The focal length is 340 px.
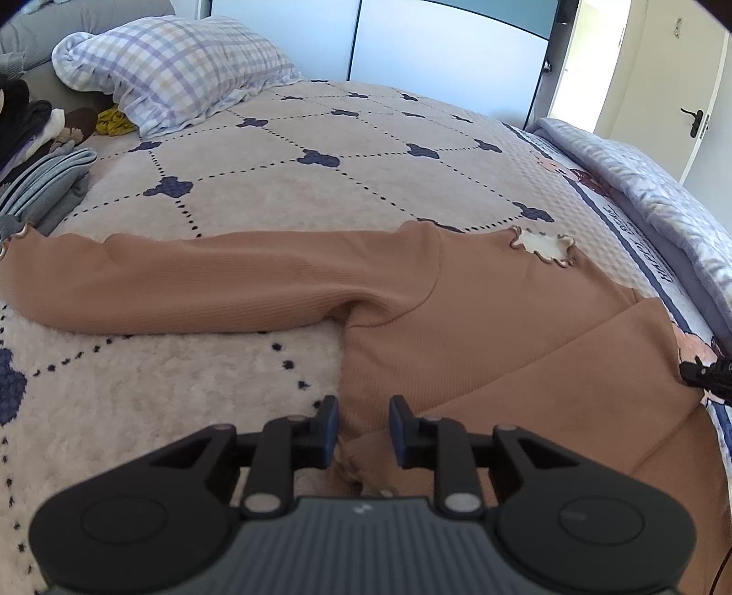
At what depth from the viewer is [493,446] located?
0.091 m

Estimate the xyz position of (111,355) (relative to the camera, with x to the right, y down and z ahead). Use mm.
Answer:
(-160, 21, 175)

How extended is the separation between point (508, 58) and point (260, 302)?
1.677 meters

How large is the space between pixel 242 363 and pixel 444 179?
1.325 feet

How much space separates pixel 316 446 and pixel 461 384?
12.1cm

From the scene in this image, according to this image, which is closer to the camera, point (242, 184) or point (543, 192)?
point (242, 184)

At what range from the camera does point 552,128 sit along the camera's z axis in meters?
0.861

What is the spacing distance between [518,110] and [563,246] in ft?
4.725

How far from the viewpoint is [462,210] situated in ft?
1.282

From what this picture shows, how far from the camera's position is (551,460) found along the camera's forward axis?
0.075 meters

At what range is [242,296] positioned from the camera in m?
0.203

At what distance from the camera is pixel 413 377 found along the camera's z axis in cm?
19.0

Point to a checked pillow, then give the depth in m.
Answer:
[174,68], 0.441 m

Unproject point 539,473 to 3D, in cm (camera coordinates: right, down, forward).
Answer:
(4.0, 3.4, 6.4)

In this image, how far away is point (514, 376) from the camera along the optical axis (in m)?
0.196

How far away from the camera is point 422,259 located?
26.9 cm

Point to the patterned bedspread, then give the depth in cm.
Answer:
(320, 192), 35.5 cm

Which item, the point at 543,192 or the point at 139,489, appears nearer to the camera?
the point at 139,489

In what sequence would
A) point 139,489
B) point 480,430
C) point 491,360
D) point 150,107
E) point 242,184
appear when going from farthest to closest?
point 150,107 > point 242,184 > point 491,360 > point 480,430 > point 139,489
